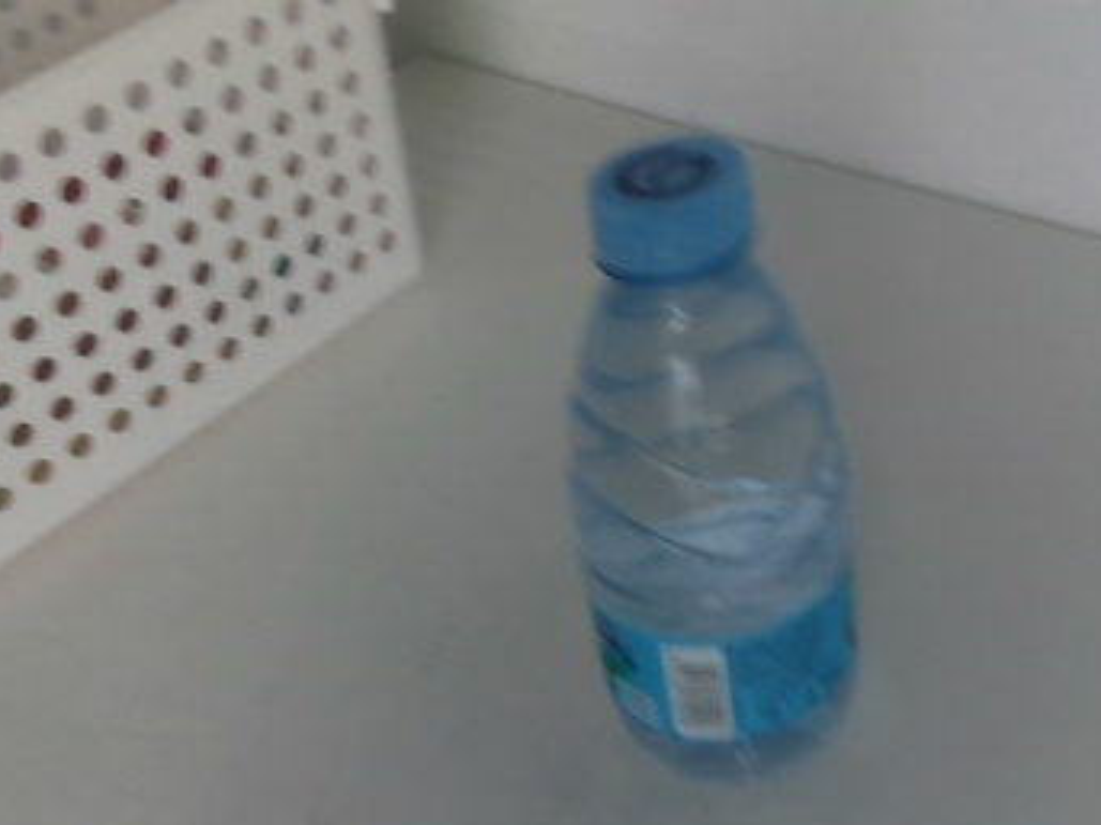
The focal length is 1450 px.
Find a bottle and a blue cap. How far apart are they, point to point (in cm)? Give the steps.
Bottle: pixel (710, 463), depth ≈ 30.5 cm
Blue cap: pixel (675, 213), depth ≈ 27.3 cm
Offset across the image ≈ 4.5 cm
Depth offset = 30.5 - 27.3 = 3.2 cm
Distance = sqrt(offset across the image^2 + depth offset^2) = sqrt(4.5^2 + 3.2^2) = 5.5 cm
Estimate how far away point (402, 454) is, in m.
0.521
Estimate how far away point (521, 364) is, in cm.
55.2
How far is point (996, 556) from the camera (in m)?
0.426
